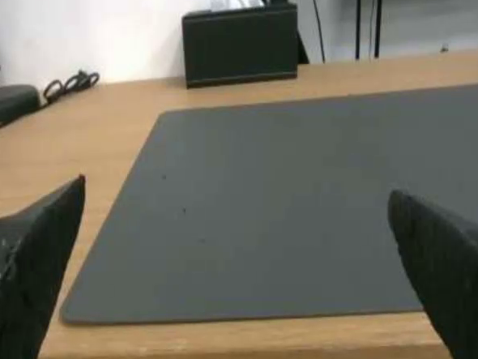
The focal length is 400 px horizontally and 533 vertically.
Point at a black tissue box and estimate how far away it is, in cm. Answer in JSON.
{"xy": [233, 47], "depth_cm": 69.8}
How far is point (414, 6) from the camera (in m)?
2.84
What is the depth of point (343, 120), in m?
0.49
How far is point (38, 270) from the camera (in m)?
0.10
